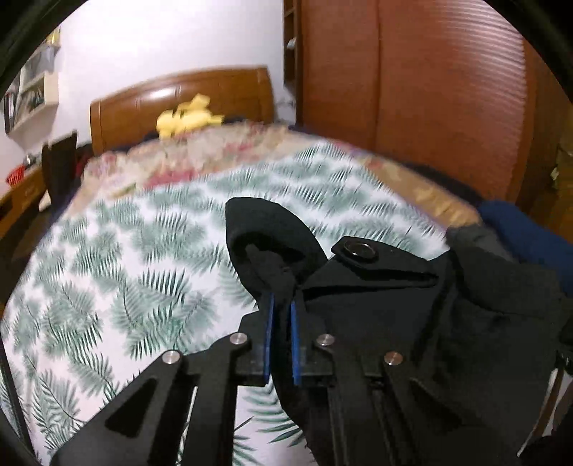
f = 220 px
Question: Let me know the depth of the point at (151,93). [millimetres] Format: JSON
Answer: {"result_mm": 1101}

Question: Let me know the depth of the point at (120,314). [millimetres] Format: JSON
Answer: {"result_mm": 268}

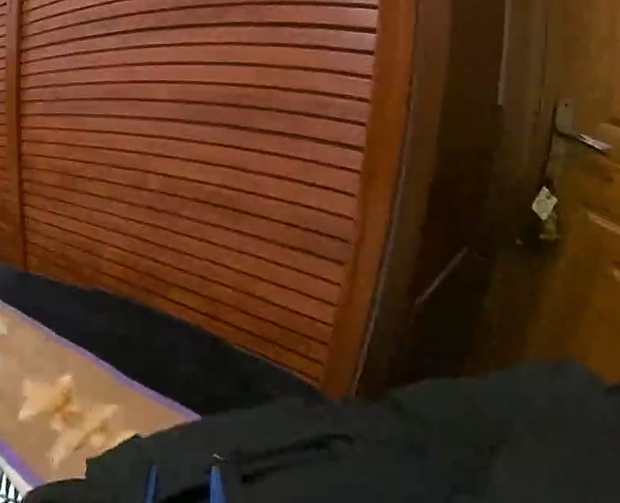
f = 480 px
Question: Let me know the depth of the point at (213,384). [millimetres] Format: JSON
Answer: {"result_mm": 461}

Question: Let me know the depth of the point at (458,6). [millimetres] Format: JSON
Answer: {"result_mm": 429}

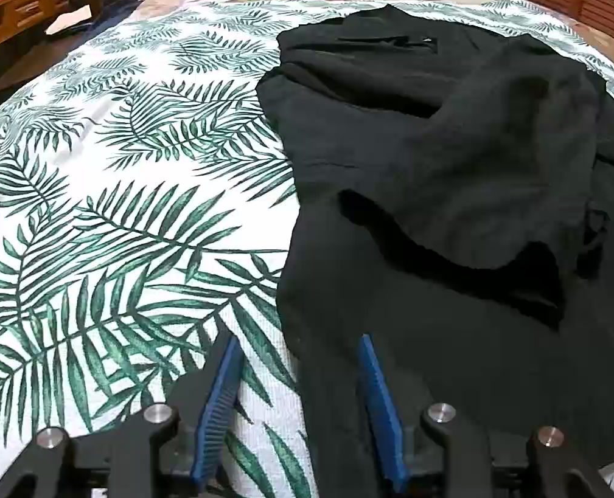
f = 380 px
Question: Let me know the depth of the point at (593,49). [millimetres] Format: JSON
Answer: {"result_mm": 554}

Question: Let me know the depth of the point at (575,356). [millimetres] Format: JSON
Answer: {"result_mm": 116}

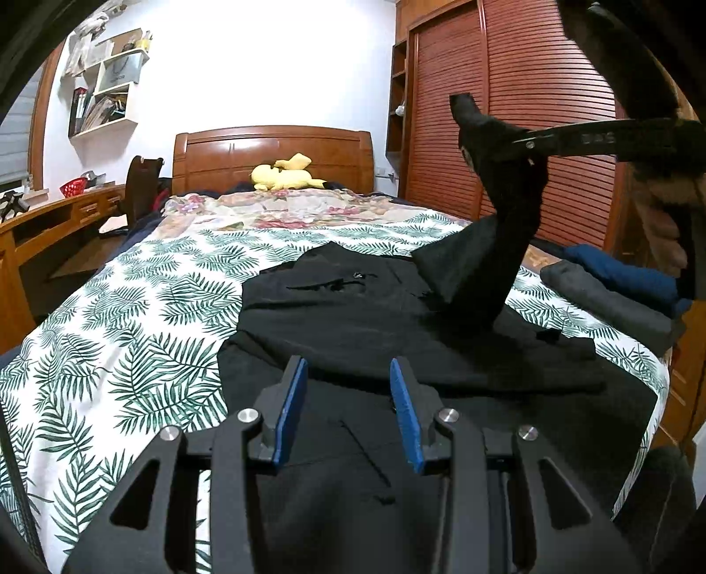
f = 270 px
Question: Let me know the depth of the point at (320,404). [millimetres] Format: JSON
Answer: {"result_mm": 234}

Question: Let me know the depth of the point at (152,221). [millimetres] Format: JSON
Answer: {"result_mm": 966}

